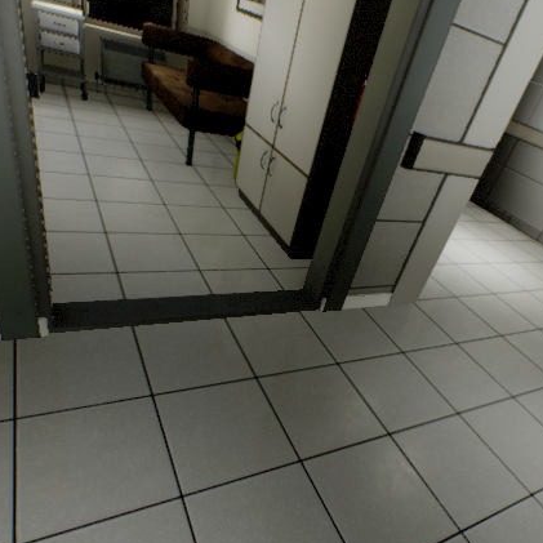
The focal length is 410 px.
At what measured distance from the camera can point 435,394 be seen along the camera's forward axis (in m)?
2.20

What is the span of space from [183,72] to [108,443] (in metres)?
5.23

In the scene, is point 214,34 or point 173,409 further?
point 214,34

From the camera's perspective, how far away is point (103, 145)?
4405mm

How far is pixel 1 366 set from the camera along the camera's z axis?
5.88 ft

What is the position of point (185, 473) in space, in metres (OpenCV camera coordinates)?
(-0.33, 0.77, 1.51)

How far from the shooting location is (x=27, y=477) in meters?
1.40

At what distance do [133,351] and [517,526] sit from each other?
1907 mm

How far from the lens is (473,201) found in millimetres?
6051

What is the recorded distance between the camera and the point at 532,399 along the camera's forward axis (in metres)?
2.34

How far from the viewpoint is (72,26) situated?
516 centimetres

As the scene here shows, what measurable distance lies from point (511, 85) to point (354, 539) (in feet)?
7.91

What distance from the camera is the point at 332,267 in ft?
8.30

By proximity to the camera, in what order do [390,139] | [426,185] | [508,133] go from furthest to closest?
1. [508,133]
2. [426,185]
3. [390,139]

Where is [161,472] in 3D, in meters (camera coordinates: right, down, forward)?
(-0.41, 0.76, 1.50)

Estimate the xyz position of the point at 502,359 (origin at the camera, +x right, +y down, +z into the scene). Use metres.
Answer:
(1.59, 0.61, 2.66)

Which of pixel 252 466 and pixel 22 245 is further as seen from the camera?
pixel 22 245

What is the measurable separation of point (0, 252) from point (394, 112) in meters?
1.84

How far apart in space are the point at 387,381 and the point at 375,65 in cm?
162

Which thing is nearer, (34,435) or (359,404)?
(34,435)

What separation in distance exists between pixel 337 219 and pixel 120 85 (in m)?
4.85

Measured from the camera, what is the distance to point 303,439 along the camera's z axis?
1758mm

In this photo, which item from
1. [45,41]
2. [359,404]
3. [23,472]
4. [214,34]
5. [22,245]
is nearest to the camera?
[23,472]
